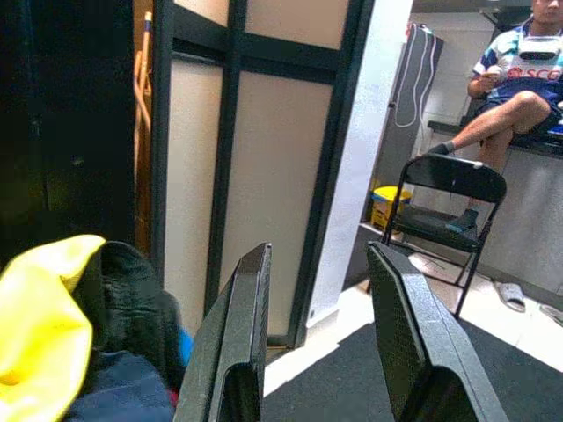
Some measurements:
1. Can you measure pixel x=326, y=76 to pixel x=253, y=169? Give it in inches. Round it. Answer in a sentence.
It's about 12 inches.
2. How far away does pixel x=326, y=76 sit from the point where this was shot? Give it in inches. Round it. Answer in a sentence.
It's roughly 37 inches from the lens.
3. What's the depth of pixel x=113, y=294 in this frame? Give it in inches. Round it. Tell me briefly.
Roughly 10 inches.
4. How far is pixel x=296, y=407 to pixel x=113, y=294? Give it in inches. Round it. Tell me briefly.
36 inches or so.
